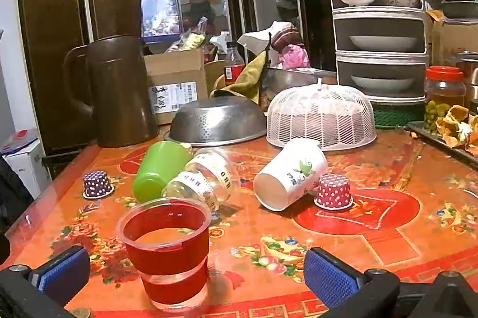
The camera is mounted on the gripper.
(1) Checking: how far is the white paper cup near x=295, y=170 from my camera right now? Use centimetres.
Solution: 37.0 centimetres.
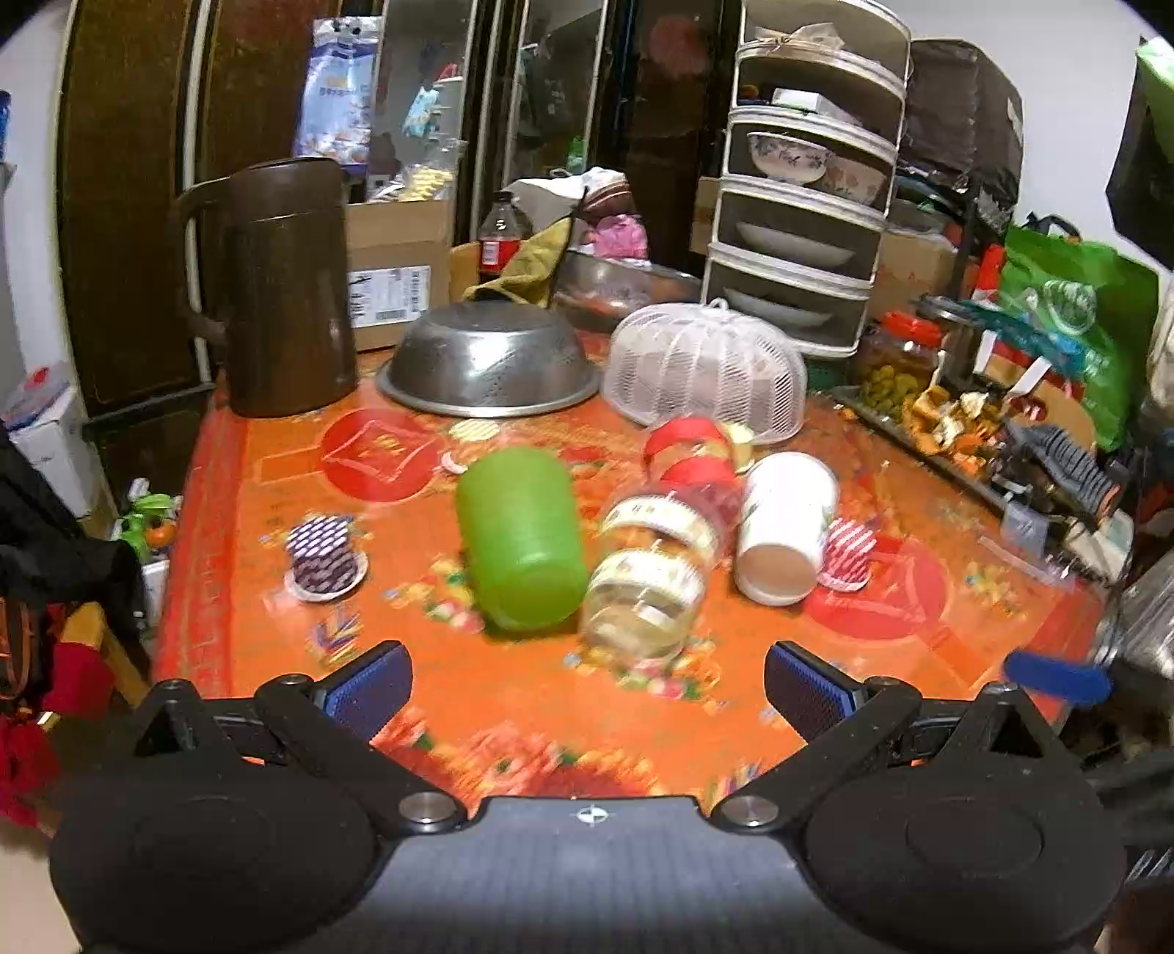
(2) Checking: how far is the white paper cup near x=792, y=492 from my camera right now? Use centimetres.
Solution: 32.3 centimetres.
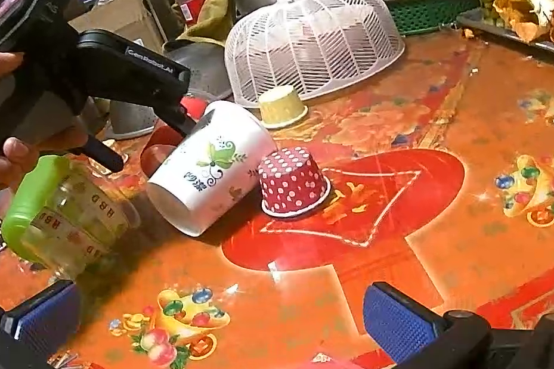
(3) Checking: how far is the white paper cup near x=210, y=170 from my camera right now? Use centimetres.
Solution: 28.6 centimetres.
